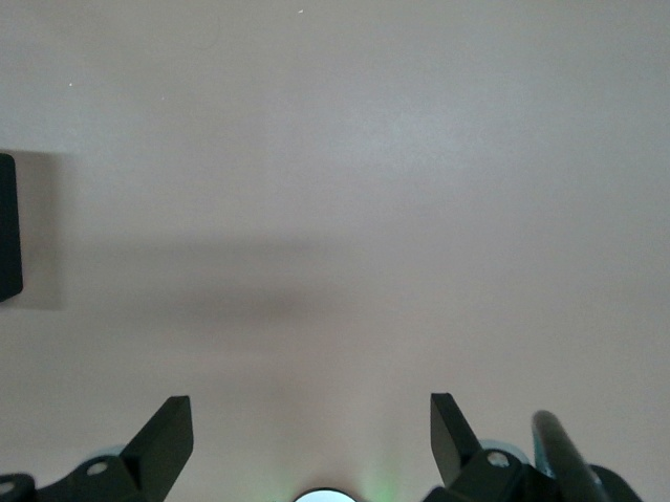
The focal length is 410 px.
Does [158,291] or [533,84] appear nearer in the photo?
[533,84]

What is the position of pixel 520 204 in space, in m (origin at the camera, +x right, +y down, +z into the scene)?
(0.290, -0.072, 0.629)

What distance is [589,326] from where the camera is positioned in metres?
0.66

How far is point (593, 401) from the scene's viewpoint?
0.69 metres

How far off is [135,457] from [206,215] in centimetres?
55.9

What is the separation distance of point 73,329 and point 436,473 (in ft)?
2.22

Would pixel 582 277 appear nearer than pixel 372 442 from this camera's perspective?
Yes

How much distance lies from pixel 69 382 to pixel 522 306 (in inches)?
30.62

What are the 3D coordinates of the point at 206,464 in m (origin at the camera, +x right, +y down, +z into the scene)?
(-0.230, 0.383, 0.720)

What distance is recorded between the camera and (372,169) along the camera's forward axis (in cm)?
62.4

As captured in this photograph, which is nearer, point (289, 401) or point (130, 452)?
point (130, 452)

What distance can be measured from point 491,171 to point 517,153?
0.05 metres

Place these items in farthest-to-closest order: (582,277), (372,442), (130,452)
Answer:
(372,442) > (582,277) > (130,452)

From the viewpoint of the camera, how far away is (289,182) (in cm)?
63.0

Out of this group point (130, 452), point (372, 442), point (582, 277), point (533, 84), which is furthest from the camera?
point (372, 442)

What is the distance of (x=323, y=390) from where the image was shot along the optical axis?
0.69 meters

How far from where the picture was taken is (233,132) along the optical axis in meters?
0.62

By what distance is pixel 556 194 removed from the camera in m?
0.62

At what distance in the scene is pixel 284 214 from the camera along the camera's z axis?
0.64m

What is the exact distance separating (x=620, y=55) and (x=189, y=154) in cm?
65.8

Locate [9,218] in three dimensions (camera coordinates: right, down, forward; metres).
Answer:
(-0.498, -0.050, 0.621)

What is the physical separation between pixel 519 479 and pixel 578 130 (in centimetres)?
64.7

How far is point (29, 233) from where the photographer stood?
2.135ft
